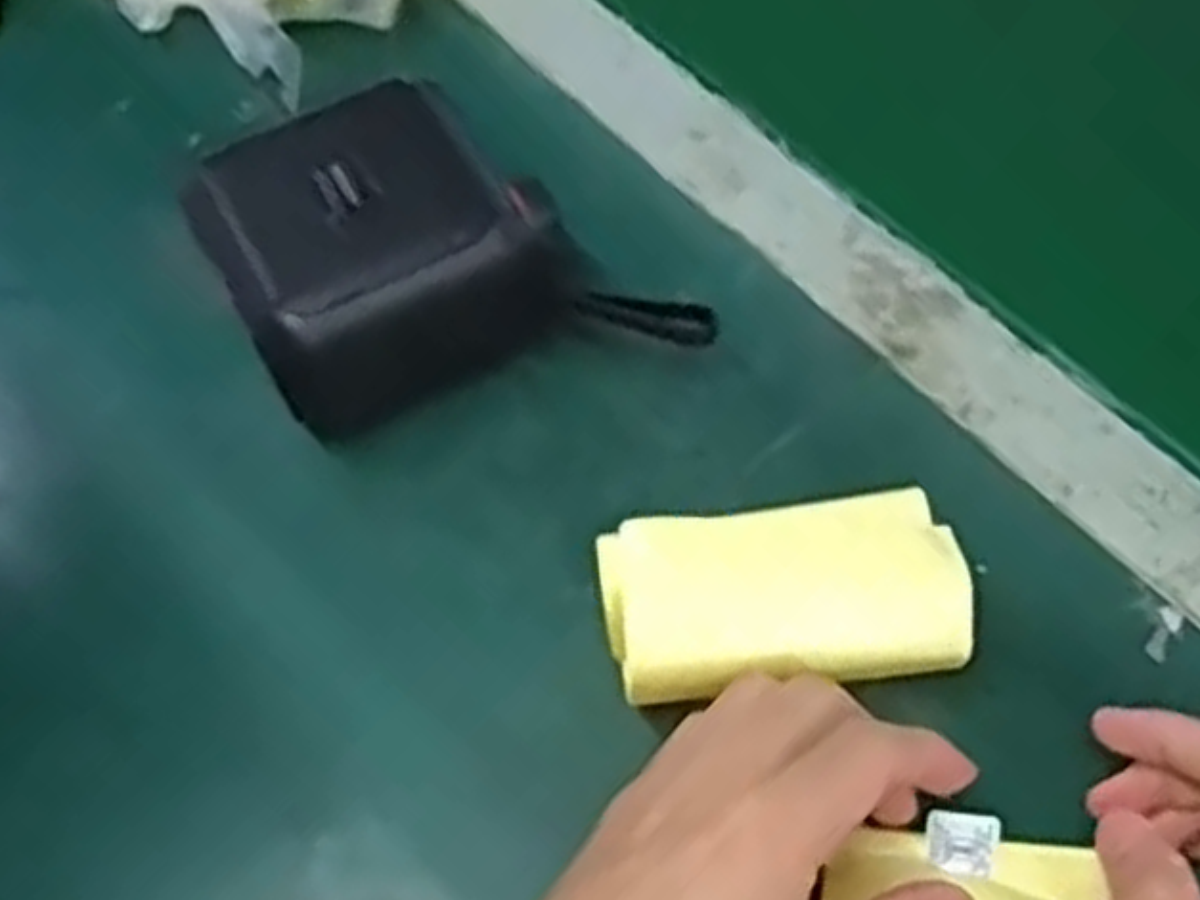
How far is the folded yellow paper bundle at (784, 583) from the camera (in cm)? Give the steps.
Edge pixels: (602, 616), (972, 573)
True size ≈ 10.8 cm
Size in the image = √((972 − 602)² + (616 − 573)²) = 372 px
Focal length ≈ 1460 px
Depth = focal length × true size / size in the image = 1460 × 10.8 / 372 = 42.4 cm
